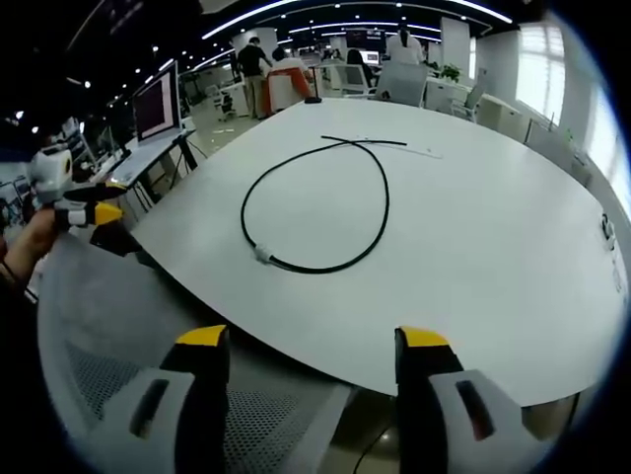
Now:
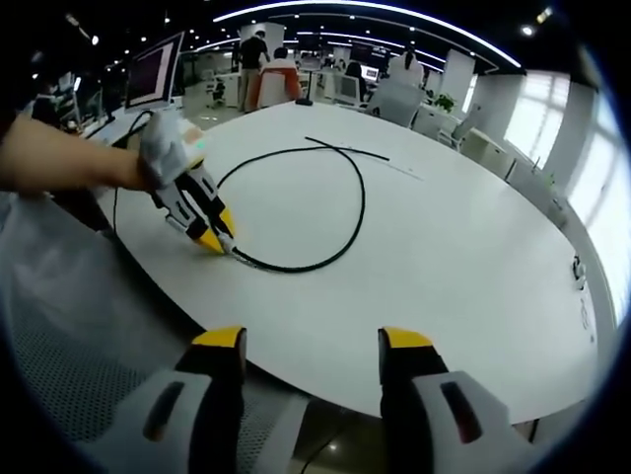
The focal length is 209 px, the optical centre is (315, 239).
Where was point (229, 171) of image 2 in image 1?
[253, 183]
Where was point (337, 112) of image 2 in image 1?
[348, 104]
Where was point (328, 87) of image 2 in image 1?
[334, 79]
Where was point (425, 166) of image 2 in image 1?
[443, 143]
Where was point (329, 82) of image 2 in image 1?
[334, 73]
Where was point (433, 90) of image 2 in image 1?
[436, 61]
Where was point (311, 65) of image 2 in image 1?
[311, 61]
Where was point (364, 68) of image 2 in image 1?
[364, 53]
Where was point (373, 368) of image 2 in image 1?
hidden
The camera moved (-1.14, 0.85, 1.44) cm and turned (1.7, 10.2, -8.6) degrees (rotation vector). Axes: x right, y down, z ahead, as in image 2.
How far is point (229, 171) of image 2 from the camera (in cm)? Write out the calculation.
Same point in image 1: (253, 183)
Lens distortion: too large to triangulate
Estimated depth ≈ 43.8 cm
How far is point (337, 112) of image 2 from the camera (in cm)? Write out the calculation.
Same point in image 1: (348, 104)
Lens distortion: too large to triangulate
Estimated depth ≈ 93.4 cm
